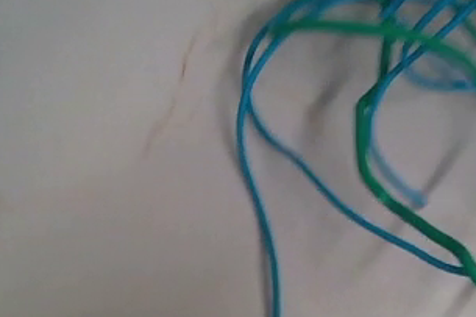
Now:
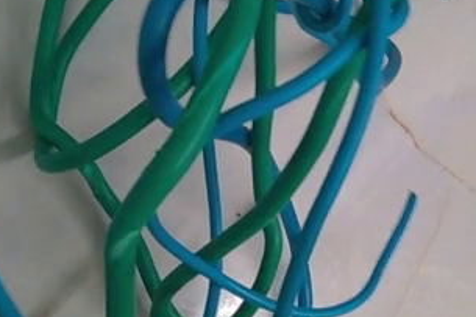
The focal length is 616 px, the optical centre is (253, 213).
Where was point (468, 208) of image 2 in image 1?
out of view
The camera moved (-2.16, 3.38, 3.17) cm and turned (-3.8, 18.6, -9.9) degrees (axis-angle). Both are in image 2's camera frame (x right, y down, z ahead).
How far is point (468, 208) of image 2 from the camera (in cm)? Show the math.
Same point in image 1: out of view, so can't triangulate
Estimated depth ~ 16.8 cm
